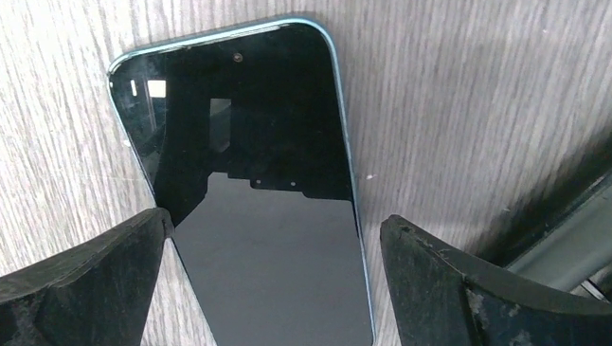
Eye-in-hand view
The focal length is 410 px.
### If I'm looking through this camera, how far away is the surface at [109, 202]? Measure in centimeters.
15.0 cm

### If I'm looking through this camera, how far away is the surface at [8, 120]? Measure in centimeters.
13.2 cm

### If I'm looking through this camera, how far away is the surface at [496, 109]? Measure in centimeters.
14.2 cm

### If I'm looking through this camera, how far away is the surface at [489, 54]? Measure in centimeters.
13.3 cm

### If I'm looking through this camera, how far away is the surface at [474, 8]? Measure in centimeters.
12.6 cm

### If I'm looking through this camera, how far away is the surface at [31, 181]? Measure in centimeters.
14.3 cm

